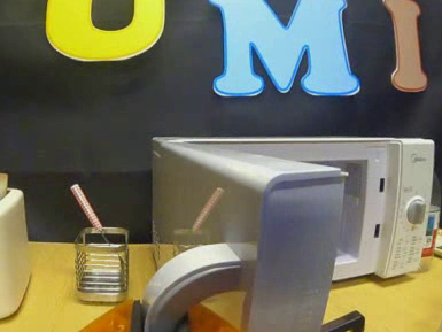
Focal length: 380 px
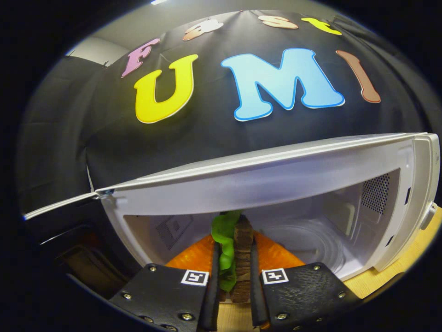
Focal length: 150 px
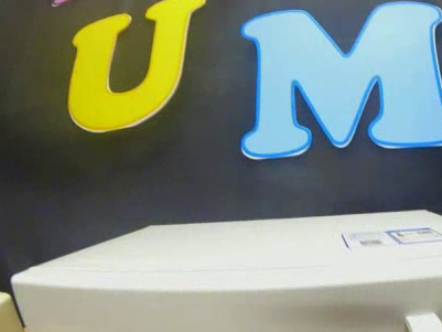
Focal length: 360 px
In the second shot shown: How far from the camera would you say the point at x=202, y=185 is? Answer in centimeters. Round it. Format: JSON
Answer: {"result_cm": 9}
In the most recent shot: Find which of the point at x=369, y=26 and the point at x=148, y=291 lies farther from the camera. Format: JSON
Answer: {"result": "point at x=369, y=26"}
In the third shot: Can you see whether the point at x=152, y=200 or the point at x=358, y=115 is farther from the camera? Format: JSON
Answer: {"result": "point at x=152, y=200"}
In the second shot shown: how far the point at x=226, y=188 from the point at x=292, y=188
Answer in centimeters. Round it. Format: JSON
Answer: {"result_cm": 4}
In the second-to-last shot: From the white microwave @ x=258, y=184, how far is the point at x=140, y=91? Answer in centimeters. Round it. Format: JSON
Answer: {"result_cm": 68}
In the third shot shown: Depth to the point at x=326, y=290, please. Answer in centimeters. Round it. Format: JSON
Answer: {"result_cm": 18}
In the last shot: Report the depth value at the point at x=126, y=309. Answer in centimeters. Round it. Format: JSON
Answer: {"result_cm": 22}
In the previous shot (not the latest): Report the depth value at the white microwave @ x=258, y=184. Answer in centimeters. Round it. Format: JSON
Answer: {"result_cm": 8}
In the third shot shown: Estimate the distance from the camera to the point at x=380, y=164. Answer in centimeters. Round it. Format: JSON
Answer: {"result_cm": 51}
